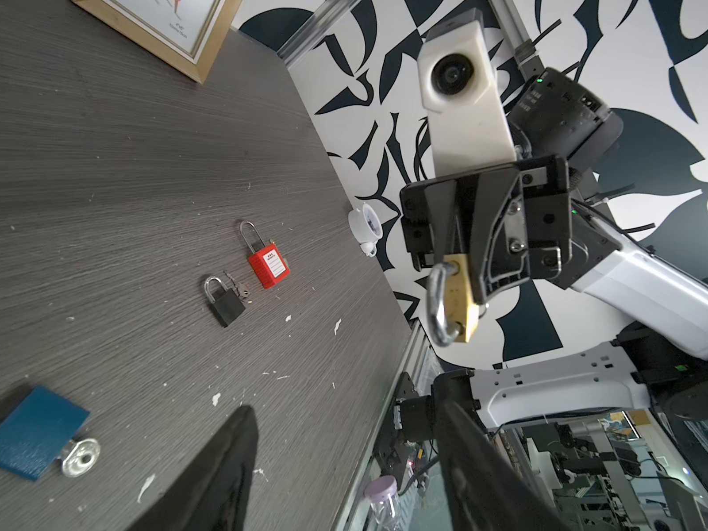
So is the red padlock near <270, 268> closer to the fingertips, or the silver key near <81, 455>? silver key
What's the horizontal offset of the blue padlock near <31, 432> from the tool tip in this view, in meters? Count right as positive. -0.182
what move, relative to the hand itself, reaches the small brass padlock near <458, 294>
In meters, please. Count right and up and forward as positive. 0.052, 0.014, 0.048
What is the separation between the fingertips and the black padlock near <226, 305>, in meters? 0.254
What's the along-axis gap between the gripper tips and the blue padlock near <31, 432>, in meters? 0.052
